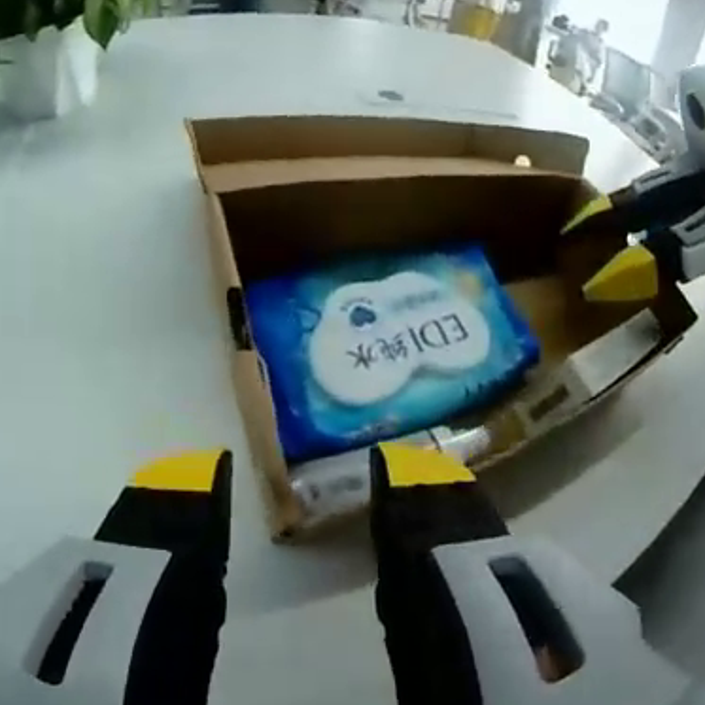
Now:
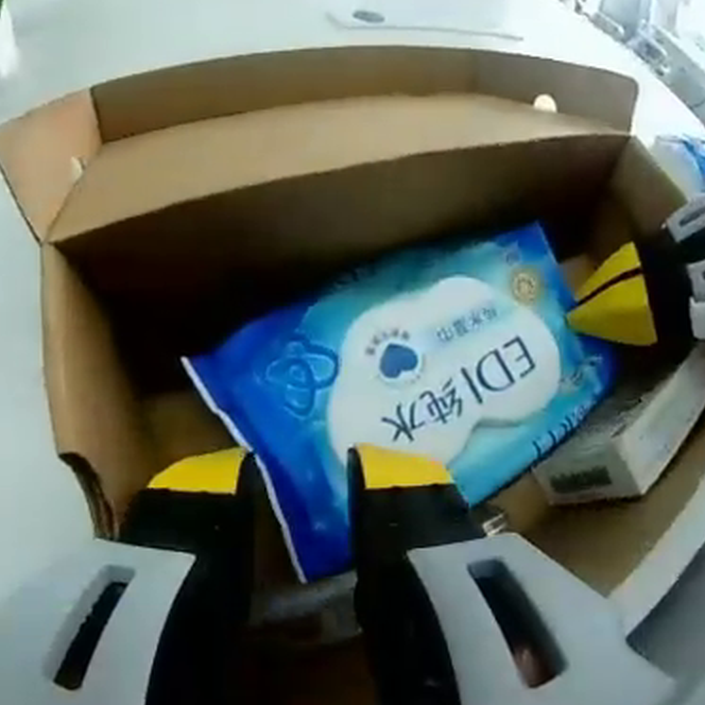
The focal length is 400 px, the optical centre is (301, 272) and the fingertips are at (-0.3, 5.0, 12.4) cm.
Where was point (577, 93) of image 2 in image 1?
[544, 151]
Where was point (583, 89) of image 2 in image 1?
[548, 148]
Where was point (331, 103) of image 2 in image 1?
[362, 156]
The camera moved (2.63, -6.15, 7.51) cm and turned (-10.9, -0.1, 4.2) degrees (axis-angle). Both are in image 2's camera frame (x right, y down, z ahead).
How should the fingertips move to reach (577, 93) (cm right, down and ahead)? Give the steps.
In image 1: (544, 151)
Lens distortion: too large to triangulate
Estimated depth ≈ 20.1 cm
Right of the camera ≈ 18.5 cm
Down from the camera ≈ -12.0 cm
Offset = (right, down, depth) - fingertips = (18.5, -12.0, 20.1) - (-0.3, 5.0, 12.4) = (18.8, -17.0, 7.7) cm
Would the fingertips close on that exact spot? no
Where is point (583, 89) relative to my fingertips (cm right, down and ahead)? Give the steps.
In image 1: (548, 148)
Lens distortion: too large to triangulate
Estimated depth ≈ 19.6 cm
Right of the camera ≈ 18.7 cm
Down from the camera ≈ -12.2 cm
Offset = (right, down, depth) - fingertips = (18.7, -12.2, 19.6) - (-0.3, 5.0, 12.4) = (19.0, -17.2, 7.2) cm
Would the fingertips close on that exact spot? no
